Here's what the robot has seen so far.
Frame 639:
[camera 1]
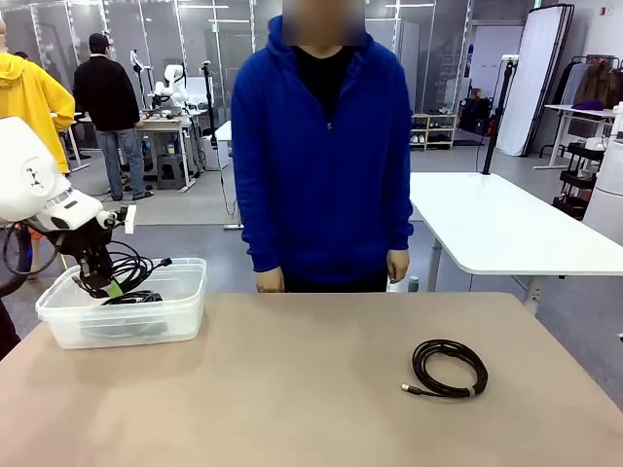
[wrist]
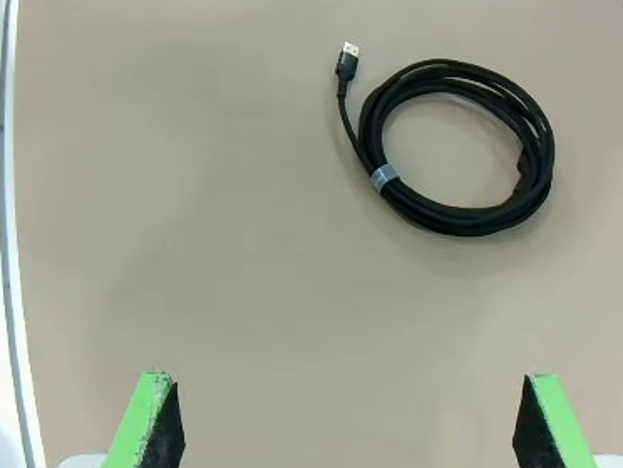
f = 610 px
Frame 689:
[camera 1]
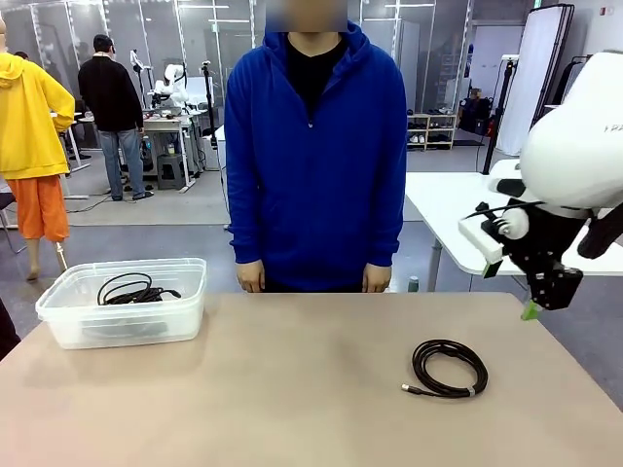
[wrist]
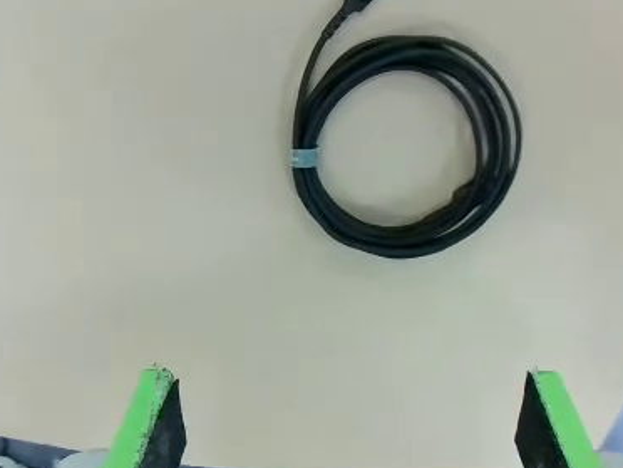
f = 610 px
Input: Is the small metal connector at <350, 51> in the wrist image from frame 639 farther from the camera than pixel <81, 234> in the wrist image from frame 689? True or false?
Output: true
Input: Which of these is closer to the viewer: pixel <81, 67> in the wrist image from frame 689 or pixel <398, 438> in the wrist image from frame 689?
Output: pixel <81, 67> in the wrist image from frame 689
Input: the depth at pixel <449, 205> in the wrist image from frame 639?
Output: 393 mm
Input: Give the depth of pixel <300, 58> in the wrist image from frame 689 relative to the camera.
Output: 340 mm
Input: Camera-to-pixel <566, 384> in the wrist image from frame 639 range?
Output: 341 mm
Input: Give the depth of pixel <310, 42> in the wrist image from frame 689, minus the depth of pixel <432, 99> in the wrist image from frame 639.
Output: -98 mm
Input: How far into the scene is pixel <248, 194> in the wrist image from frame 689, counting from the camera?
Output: 365 mm
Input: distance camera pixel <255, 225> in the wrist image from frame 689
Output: 375 mm
